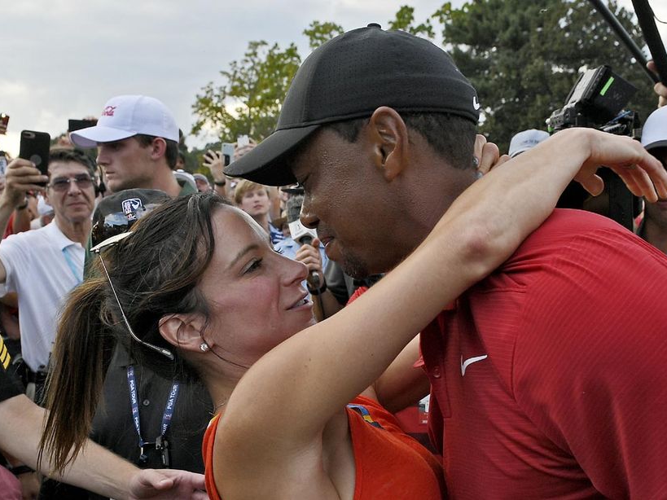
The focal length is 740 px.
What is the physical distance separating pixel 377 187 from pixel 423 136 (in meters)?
0.14

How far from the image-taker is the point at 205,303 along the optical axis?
218 centimetres

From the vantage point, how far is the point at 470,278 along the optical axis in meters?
1.30

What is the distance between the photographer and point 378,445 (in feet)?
5.60

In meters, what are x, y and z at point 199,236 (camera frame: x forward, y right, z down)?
(2.18, -0.39, -0.04)

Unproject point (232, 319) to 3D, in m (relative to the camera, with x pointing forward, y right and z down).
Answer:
(2.15, -0.29, 0.20)

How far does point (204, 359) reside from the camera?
2.31 meters

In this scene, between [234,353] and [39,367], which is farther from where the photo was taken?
[39,367]

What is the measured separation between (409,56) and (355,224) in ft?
1.22

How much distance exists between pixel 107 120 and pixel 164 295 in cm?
294

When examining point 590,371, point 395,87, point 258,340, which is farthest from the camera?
point 258,340

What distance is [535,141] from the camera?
5198 mm

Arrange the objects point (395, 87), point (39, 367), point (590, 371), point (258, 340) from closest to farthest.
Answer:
point (590, 371) < point (395, 87) < point (258, 340) < point (39, 367)

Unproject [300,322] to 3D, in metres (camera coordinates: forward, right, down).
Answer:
(2.15, -0.10, 0.21)

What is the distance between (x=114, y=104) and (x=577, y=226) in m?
4.10

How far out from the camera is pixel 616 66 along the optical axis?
1314 inches

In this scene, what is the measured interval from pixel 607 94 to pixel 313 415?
7.69 feet

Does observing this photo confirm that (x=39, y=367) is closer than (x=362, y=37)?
No

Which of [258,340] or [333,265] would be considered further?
[333,265]

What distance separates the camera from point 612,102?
3195 mm

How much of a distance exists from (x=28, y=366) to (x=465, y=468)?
13.1 ft

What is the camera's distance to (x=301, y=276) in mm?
2180

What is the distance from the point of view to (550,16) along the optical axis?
33.7m
